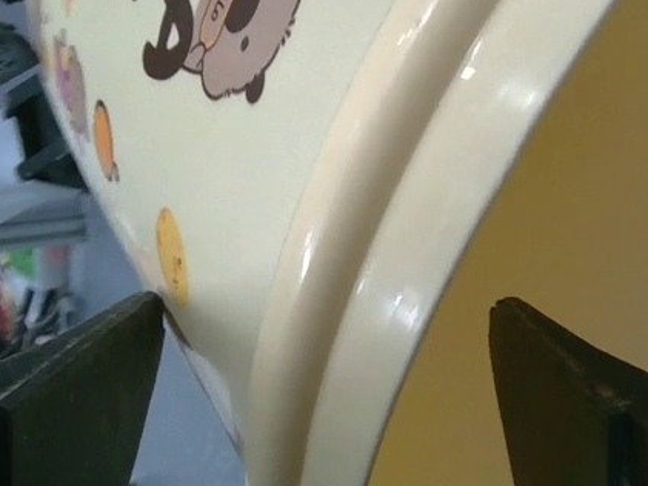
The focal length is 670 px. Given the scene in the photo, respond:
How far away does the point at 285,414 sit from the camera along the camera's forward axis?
0.09 meters

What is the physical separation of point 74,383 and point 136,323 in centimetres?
2.8

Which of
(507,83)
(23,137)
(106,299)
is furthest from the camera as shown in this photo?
(106,299)

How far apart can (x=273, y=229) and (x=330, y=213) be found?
0.050 ft

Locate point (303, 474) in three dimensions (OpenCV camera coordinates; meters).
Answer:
(-0.003, 0.033, 0.098)

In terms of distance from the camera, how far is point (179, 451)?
0.70 meters

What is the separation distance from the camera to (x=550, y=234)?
19.3cm

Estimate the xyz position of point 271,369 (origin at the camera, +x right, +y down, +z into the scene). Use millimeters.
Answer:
(-7, 17, 93)

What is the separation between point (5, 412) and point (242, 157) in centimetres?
4.8

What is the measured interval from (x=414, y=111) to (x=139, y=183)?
0.07m

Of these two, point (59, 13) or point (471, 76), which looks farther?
point (59, 13)

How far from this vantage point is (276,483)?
0.328 ft

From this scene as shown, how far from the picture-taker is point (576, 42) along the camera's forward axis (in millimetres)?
66

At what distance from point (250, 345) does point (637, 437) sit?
0.05m

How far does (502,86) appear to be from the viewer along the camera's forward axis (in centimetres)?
7.1

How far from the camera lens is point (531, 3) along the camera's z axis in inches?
2.73

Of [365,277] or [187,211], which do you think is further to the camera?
[187,211]

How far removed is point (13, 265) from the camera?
93.8 cm

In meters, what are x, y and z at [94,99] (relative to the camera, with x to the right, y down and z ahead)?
(-0.052, -0.033, 0.153)

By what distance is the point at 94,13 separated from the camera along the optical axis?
150 millimetres

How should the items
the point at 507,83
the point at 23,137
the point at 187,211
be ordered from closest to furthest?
1. the point at 507,83
2. the point at 187,211
3. the point at 23,137

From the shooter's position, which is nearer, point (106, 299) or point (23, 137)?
point (23, 137)
